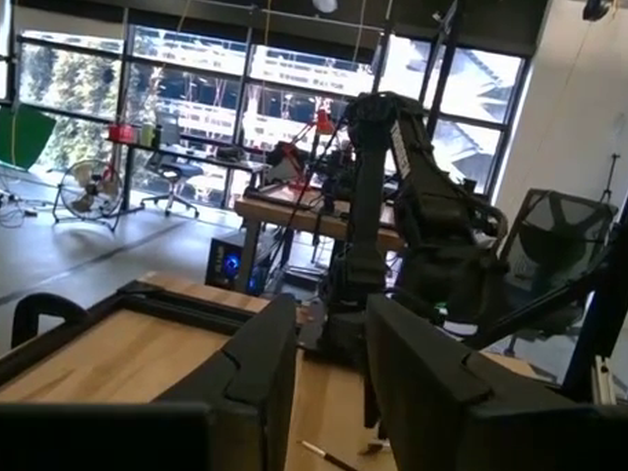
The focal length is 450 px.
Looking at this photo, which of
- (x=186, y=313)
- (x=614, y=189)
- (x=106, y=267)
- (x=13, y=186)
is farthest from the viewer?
(x=13, y=186)

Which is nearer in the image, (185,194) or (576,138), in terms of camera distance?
(576,138)

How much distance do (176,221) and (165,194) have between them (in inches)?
12.06

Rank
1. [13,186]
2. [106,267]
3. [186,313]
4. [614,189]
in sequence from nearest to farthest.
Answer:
[186,313], [106,267], [614,189], [13,186]

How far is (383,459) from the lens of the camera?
1.642ft

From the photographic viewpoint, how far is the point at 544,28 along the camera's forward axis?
367.6 cm

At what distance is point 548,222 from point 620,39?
85.03 inches

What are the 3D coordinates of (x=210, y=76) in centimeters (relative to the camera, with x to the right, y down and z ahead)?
(-98.2, -149.6, 415.4)

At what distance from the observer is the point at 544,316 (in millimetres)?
654

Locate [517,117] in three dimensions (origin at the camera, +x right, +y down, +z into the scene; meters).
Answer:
(1.676, -0.975, 3.760)

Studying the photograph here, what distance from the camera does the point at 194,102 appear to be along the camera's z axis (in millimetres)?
4192

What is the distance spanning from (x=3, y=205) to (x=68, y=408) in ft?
15.246

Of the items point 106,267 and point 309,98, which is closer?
point 106,267

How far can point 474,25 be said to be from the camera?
3.892m

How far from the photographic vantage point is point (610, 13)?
3.595 meters

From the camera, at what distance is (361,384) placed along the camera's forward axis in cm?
64.6

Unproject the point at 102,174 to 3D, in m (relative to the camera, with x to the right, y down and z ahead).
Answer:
(-1.891, -0.547, 3.889)

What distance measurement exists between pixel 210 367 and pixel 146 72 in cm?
473.2

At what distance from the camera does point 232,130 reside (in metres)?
4.167

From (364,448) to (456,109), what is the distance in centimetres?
385.1

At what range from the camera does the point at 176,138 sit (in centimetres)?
417.5

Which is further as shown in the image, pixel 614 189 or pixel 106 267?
pixel 614 189

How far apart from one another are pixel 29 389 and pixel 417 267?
0.450 meters
